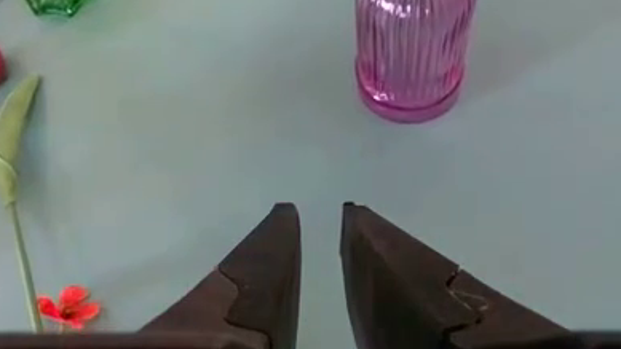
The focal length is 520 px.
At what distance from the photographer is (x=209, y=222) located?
30.6cm

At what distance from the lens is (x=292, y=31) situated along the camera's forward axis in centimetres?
35.9

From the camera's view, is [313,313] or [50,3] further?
[50,3]

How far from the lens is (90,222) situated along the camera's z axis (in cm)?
31.4

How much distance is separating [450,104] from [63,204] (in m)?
0.250

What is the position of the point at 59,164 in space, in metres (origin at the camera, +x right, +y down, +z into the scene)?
(-0.167, -0.006, 0.334)

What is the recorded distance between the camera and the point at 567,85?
0.317m

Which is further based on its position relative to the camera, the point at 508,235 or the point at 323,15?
the point at 323,15

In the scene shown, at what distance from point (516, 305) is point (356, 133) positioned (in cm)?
25.5

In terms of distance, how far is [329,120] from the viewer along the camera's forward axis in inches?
12.81

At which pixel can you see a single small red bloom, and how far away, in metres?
[67, 308], 0.286 metres

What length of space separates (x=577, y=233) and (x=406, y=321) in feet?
0.803

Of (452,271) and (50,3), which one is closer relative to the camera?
(452,271)

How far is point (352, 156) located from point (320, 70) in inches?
2.65

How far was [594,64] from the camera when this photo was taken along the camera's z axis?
0.321m

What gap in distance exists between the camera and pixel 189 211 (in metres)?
0.310

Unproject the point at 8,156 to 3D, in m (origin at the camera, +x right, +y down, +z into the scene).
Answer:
(-0.198, -0.011, 0.324)

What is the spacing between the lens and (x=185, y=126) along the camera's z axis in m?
0.335
